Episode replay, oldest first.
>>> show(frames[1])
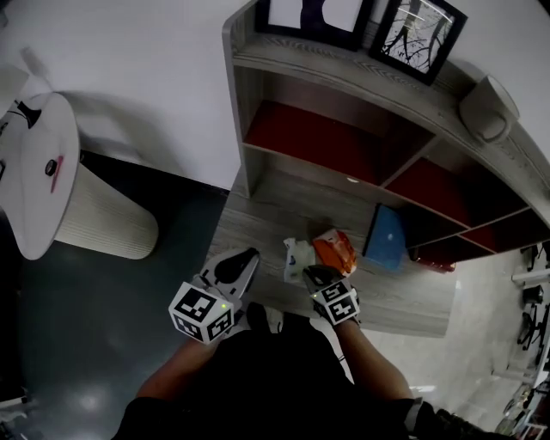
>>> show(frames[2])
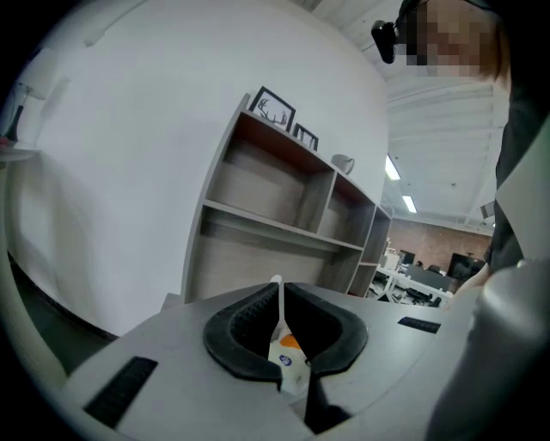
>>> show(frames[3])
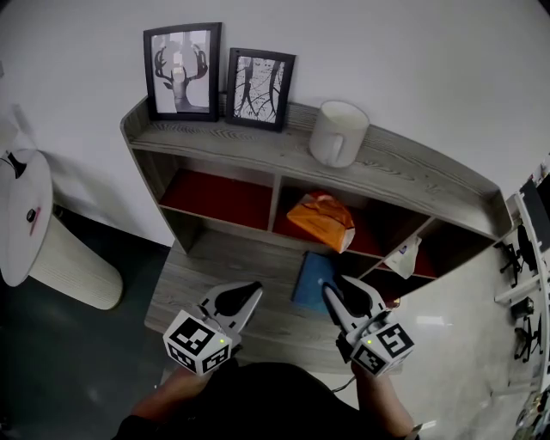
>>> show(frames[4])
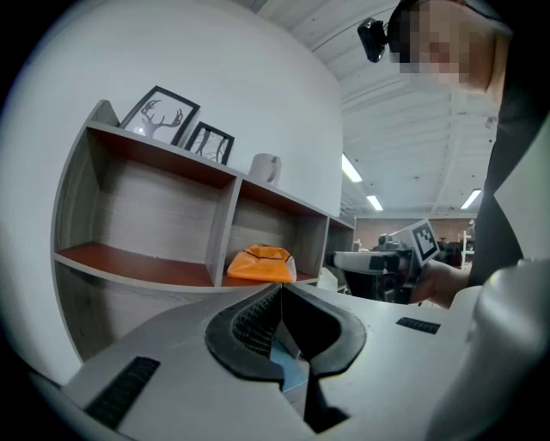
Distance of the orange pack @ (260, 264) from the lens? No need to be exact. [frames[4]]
Around 309 mm.
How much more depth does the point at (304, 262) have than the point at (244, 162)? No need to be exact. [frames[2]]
Approximately 165 mm.
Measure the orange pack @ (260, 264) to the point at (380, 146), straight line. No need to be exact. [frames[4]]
2545 mm
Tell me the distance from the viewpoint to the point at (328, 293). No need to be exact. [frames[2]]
The depth is 87 mm.
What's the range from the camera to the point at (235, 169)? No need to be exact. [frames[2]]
It's 366 mm away.
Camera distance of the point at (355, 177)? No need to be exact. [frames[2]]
602 mm from the camera.
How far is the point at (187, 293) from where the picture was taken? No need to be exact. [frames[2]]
About 276 mm from the camera.
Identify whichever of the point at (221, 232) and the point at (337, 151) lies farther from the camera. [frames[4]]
That would be the point at (337, 151).
